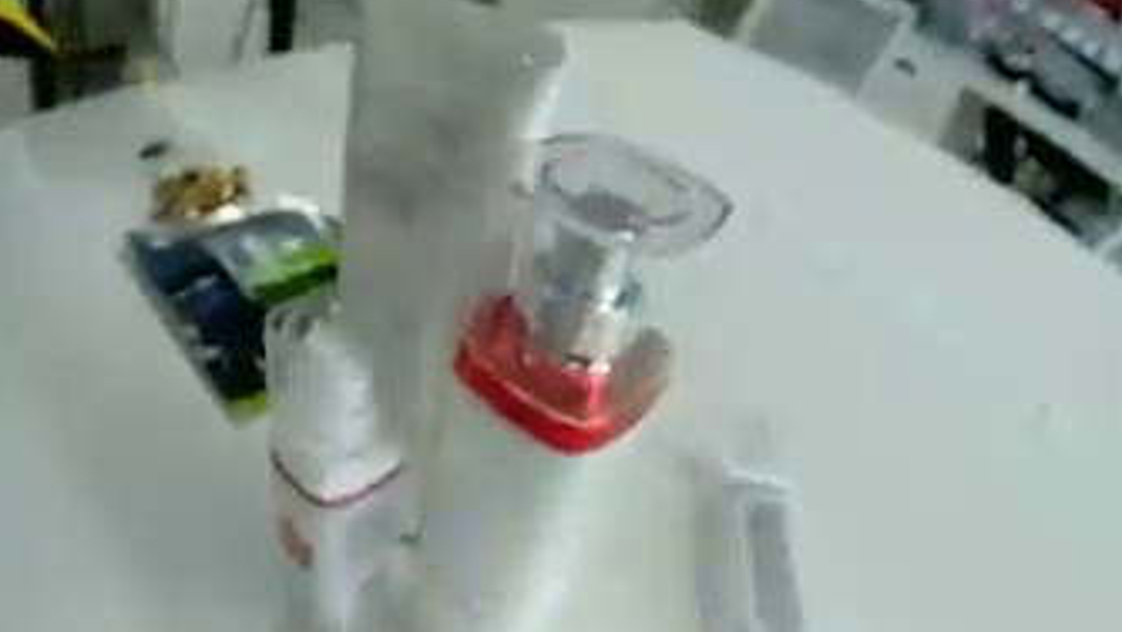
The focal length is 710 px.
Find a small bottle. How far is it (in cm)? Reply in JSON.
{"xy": [334, 448], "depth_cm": 15.8}
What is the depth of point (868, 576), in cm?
27.0
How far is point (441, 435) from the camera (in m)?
0.165
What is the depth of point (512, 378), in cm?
13.8
